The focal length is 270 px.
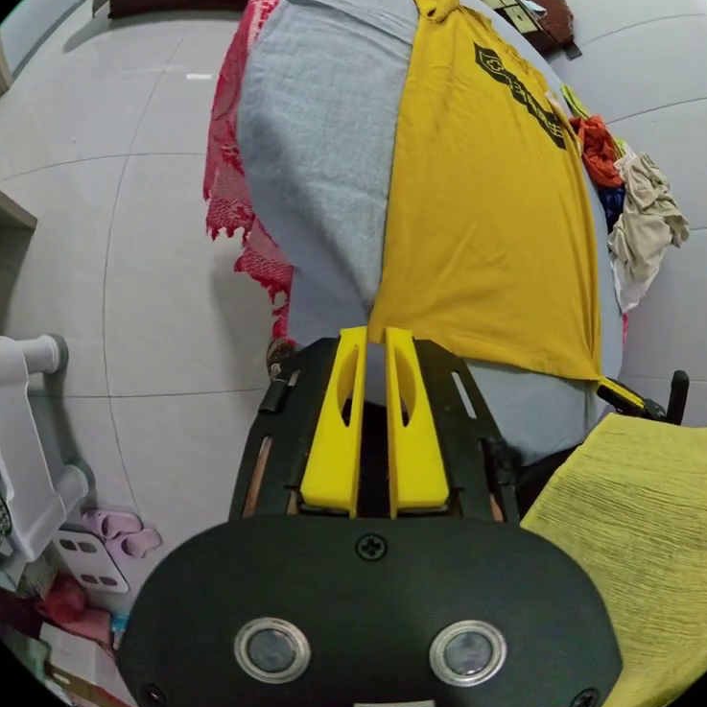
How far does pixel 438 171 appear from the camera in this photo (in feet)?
0.697

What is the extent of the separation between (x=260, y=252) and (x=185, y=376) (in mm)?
707

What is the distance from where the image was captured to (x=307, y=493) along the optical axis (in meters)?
0.064

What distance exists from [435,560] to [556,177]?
590 millimetres

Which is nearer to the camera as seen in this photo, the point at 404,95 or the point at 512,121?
the point at 404,95

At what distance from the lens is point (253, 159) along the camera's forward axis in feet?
0.554

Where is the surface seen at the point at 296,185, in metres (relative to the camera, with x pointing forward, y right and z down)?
(0.164, -0.041, -0.115)

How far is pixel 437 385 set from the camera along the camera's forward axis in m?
0.091

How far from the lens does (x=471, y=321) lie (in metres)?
0.238

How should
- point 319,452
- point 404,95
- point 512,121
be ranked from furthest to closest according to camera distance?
1. point 512,121
2. point 404,95
3. point 319,452

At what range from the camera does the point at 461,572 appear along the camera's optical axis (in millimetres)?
42

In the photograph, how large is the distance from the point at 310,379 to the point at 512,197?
0.344m

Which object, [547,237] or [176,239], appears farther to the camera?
[176,239]

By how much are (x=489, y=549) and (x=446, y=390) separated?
53mm

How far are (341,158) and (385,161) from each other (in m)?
0.041

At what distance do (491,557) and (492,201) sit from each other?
0.322 metres

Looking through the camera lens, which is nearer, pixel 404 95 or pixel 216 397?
pixel 404 95

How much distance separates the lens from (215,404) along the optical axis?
0.881 m

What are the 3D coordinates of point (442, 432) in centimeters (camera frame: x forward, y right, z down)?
(7.7, 2.6, 2.4)

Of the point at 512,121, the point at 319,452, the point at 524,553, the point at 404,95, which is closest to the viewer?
the point at 524,553

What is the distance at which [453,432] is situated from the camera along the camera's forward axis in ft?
0.251

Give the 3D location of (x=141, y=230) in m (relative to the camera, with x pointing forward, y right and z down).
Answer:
(0.706, -0.735, -0.400)

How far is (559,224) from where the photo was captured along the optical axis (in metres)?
0.334
